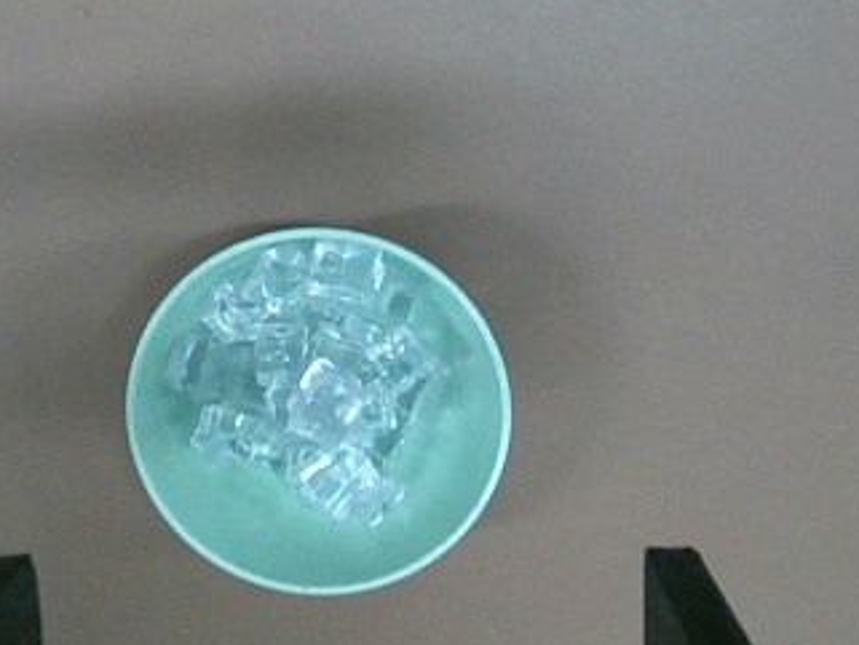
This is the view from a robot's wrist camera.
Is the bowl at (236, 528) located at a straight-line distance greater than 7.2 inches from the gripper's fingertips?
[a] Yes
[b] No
a

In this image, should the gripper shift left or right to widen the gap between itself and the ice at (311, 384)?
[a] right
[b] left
a

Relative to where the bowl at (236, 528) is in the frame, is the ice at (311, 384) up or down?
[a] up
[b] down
a

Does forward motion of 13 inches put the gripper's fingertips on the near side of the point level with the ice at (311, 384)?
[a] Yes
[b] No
b

